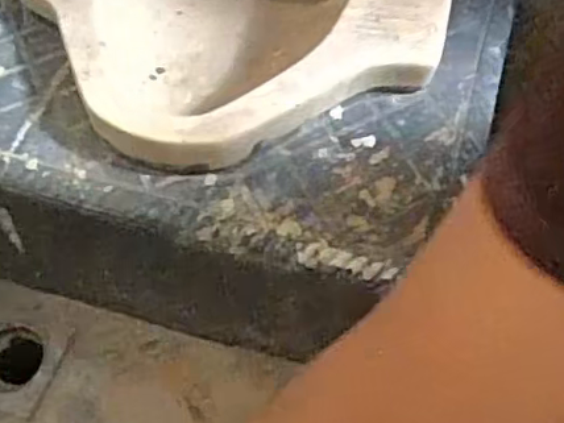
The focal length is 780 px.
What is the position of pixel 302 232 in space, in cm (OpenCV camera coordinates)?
(1.5, 1.6, 60.1)

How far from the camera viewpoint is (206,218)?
2.002 ft

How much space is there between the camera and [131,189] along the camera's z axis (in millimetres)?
626

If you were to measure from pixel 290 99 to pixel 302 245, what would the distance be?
0.12 metres

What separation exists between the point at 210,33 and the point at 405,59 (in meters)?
0.22

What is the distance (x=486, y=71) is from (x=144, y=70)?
1.008 feet

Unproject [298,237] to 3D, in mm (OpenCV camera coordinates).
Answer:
(12, 20, 600)

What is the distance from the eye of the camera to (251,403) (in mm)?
722

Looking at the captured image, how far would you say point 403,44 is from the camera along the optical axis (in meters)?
0.64

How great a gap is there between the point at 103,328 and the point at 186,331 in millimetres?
85

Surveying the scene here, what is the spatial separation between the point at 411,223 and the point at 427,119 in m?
0.10

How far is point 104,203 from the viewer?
2.044 feet

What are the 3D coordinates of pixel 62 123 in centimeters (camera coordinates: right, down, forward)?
(-19.1, -7.7, 66.3)

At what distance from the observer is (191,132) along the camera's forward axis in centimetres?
59.5

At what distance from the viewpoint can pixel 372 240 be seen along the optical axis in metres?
0.59

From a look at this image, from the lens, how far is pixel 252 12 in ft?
2.62

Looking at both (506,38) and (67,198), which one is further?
(506,38)

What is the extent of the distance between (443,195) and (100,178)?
275 mm

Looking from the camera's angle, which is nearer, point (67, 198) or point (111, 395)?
point (67, 198)

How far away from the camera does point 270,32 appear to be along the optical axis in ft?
2.52

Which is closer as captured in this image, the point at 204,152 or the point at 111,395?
the point at 204,152
